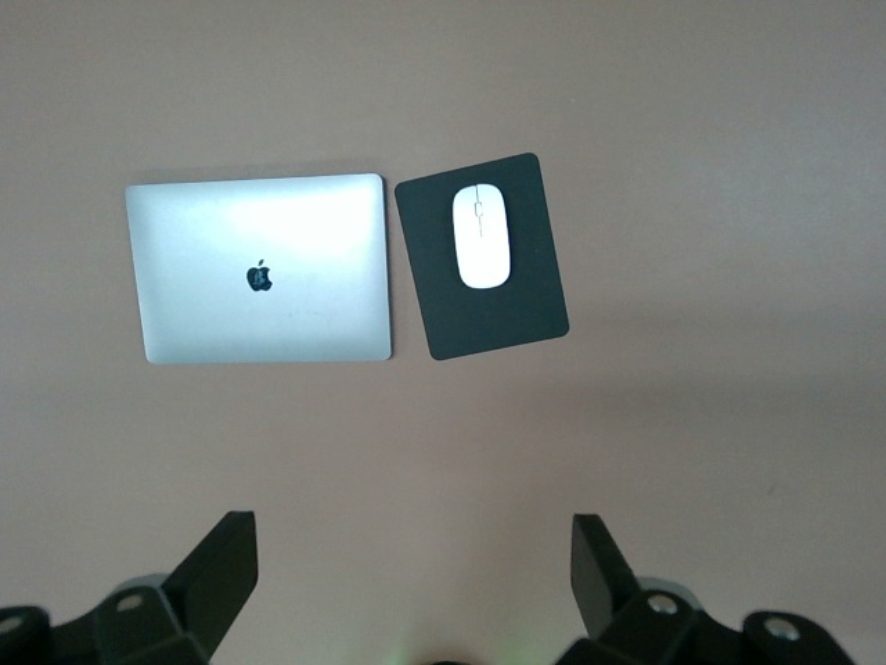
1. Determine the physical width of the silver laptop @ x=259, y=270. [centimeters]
approx. 20.8cm
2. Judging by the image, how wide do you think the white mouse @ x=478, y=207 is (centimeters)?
approx. 5.7cm
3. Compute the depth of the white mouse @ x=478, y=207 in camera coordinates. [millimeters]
approx. 578mm
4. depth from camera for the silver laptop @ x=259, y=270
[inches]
approx. 24.4in
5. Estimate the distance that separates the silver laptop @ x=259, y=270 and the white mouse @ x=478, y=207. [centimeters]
approx. 26.2cm
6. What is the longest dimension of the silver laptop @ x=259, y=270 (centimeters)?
approx. 30.1cm
